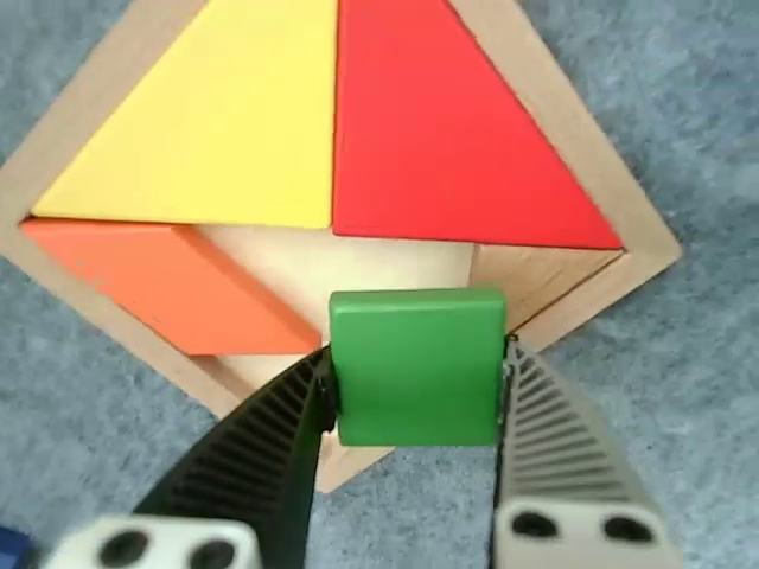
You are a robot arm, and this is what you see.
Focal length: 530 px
Question: Passing an item from the spot of the green square to the spot of the yellow triangle at column 219, row 139, which image direction does it move: right or left?
Answer: Left

Question: If the two objects switched spots, which would shift right in the camera's view, the yellow triangle at column 219, row 139 or the green square?
Answer: The yellow triangle

